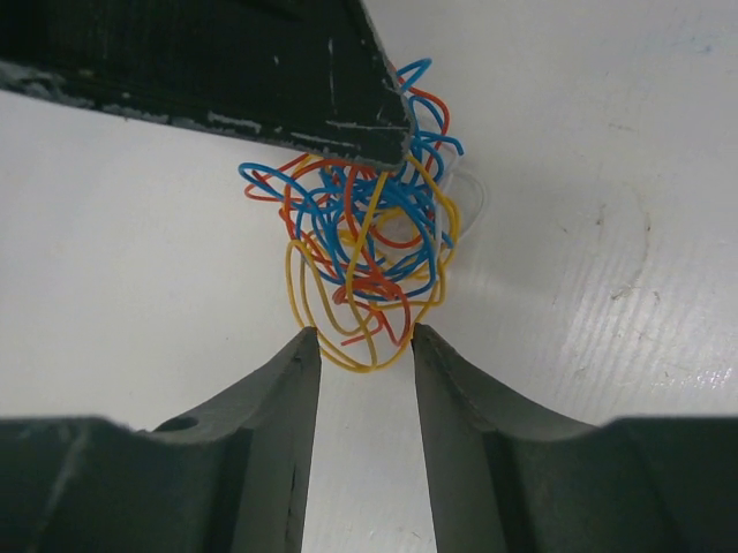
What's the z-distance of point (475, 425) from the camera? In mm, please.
71 mm.

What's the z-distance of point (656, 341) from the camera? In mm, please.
170 mm.

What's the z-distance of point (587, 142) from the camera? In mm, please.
176 mm.

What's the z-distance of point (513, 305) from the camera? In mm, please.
186 mm.

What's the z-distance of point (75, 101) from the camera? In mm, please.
65 mm.

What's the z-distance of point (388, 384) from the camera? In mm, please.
203 mm.

